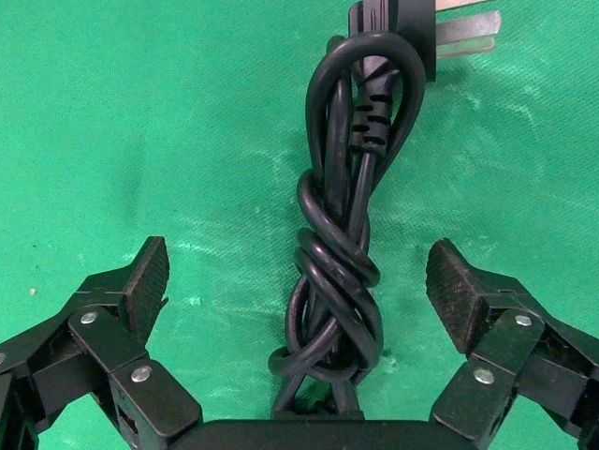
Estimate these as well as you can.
Question: Between the spot at 189,26 and the spot at 452,88, what's the distance (cm)? Return JSON.
Answer: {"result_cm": 10.3}

Question: Between the spot at 428,383 and the spot at 132,236, what's the distance (cm)? Return JSON.
Answer: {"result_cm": 14.3}

Question: Between the spot at 504,232 and the spot at 387,98, what's the distance (cm)? Return JSON.
Answer: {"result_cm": 7.8}

Question: is the spot at 132,236 further away than 30 cm from cam
Return JSON.
Answer: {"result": false}

